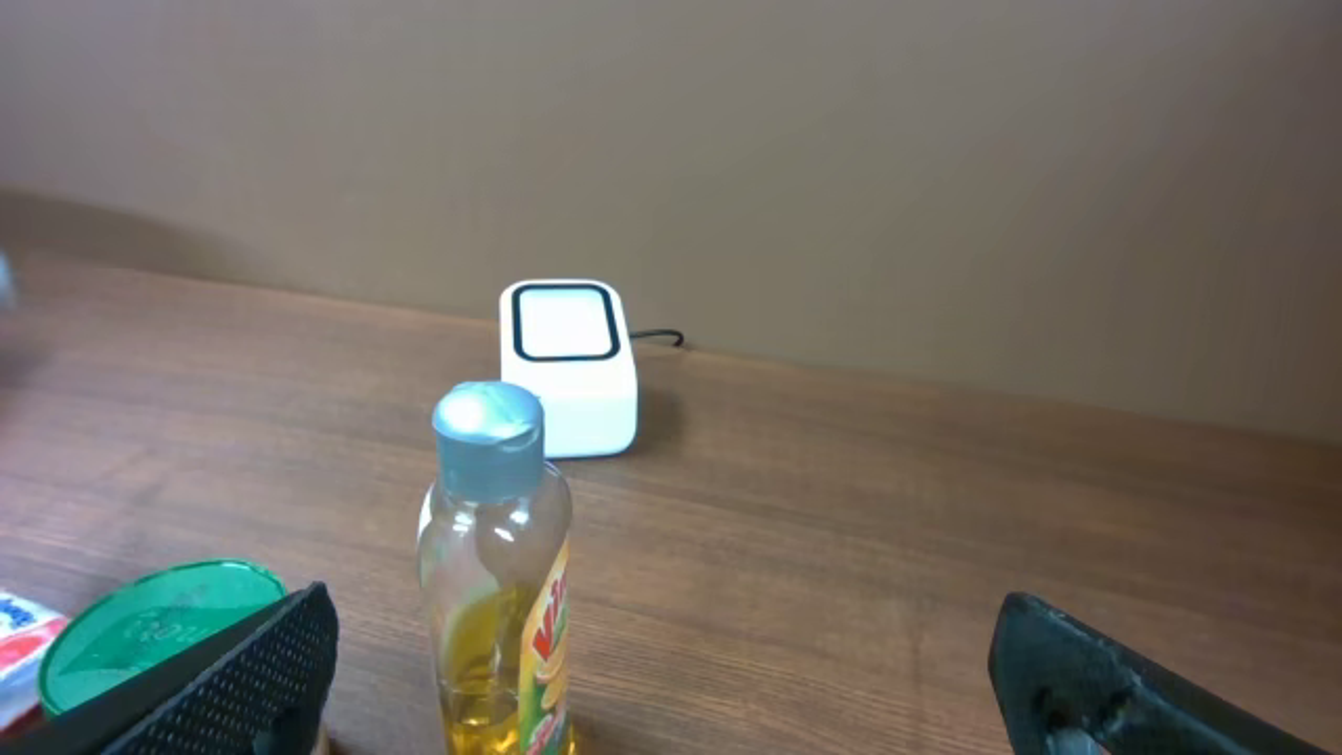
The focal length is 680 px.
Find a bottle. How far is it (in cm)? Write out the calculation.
Position in the image: (495, 533)
Endpoints: (420, 569), (565, 567)
Apparent span = sqrt((565 - 420)^2 + (569 - 567)^2) = 145 px
Physical span: about 4.3 cm
Distance = focal length * physical span / apparent span = 680 * 4.3 / 145 = 20.2 cm
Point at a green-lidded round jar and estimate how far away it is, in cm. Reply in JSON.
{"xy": [193, 598], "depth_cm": 22.4}
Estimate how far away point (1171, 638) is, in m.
0.349
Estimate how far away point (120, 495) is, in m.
0.397
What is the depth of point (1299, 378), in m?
0.546
